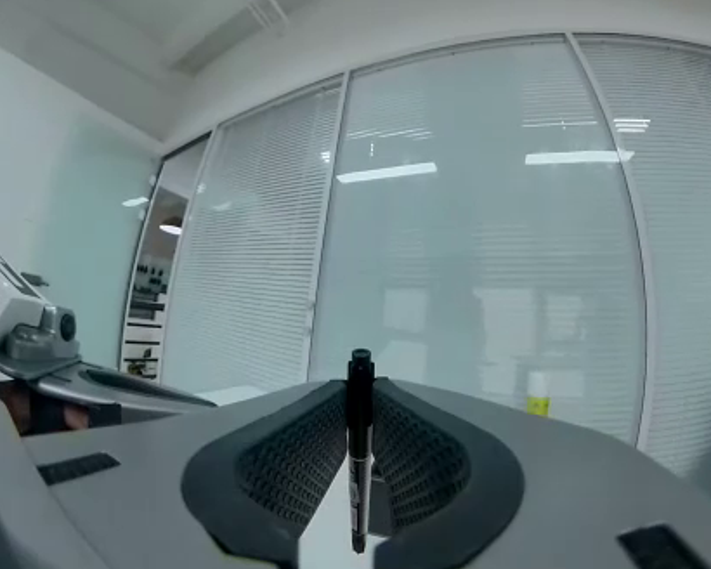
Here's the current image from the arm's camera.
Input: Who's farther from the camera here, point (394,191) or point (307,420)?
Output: Point (394,191).
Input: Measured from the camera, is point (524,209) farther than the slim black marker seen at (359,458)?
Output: Yes.
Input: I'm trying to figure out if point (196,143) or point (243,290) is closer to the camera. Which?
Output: Point (243,290).
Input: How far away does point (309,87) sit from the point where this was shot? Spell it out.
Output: One hundred twenty centimetres.
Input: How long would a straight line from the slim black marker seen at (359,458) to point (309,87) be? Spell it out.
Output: One hundred sixty-one centimetres.
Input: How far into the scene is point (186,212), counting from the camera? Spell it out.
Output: One hundred fifty-one centimetres.
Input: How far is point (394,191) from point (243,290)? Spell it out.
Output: Seventy-nine centimetres.
